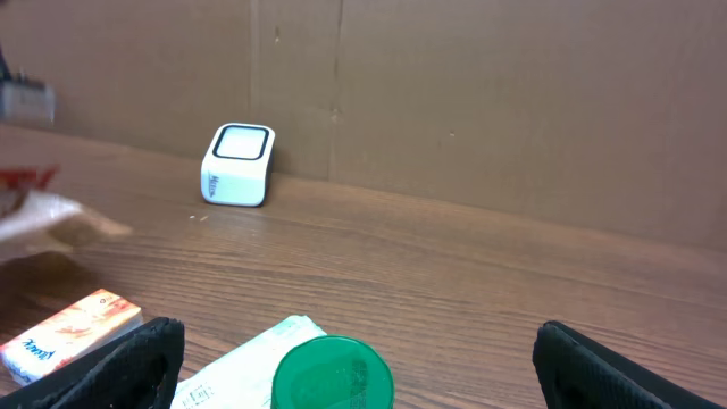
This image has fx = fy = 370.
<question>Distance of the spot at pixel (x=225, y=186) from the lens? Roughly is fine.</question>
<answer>52 cm</answer>
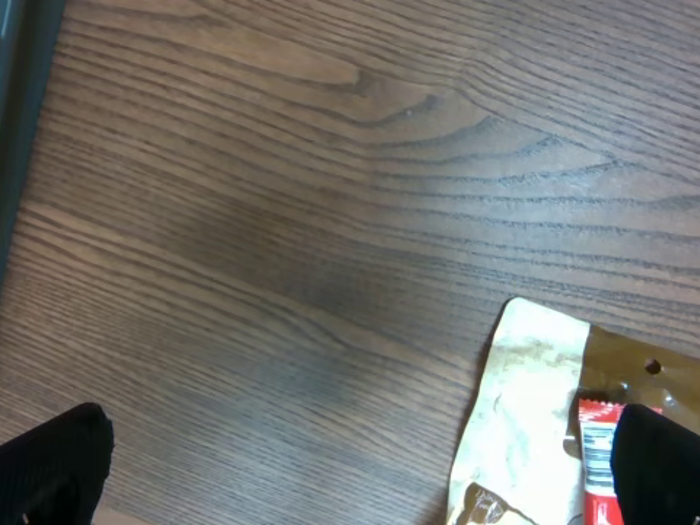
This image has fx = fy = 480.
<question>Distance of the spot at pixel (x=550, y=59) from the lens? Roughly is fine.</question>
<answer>22 cm</answer>
